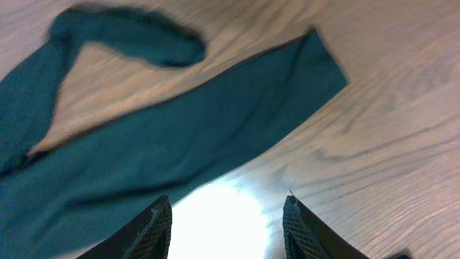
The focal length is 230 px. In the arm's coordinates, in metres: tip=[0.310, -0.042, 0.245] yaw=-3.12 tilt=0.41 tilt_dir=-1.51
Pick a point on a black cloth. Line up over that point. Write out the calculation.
Black cloth: pixel (77, 189)
Spot straight below the gripper: (231, 148)
Offset right in the image ~ -0.235 m
Offset up in the image ~ -0.064 m
Image right, in the arm's axes = (cos(yaw), sin(yaw)) = (cos(-3.12), sin(-3.12)) = (-1.000, -0.022)
Image up, in the arm's axes = (-sin(yaw), cos(yaw)) = (0.022, -1.000)
Move = offset right * image right + offset up * image up = -0.235 * (-1.000, -0.022) + (-0.064) * (0.022, -1.000) = (0.234, 0.069) m
New position = tip + move = (0.310, -0.042) + (0.234, 0.069) = (0.544, 0.027) m
Distance to move = sqrt(0.234**2 + 0.069**2) = 0.244 m
Lined up before moving (within 0.02 m)? 0.244 >= 0.02, so no
